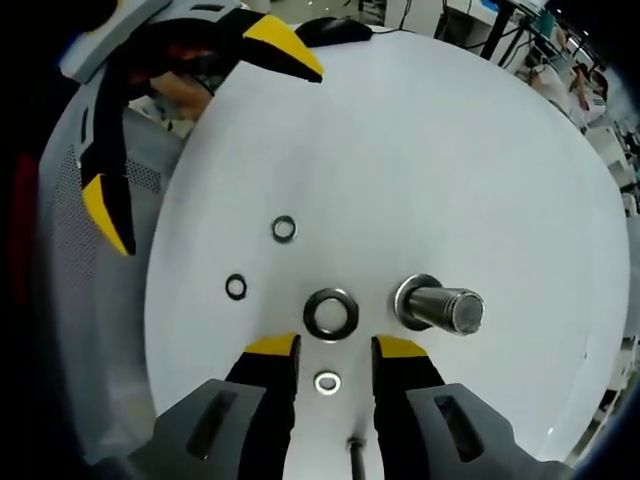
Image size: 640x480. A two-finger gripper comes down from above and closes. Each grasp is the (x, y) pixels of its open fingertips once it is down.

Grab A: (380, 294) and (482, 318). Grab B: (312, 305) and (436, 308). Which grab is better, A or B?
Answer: A

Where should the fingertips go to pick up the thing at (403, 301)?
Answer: [[424, 357], [436, 253]]

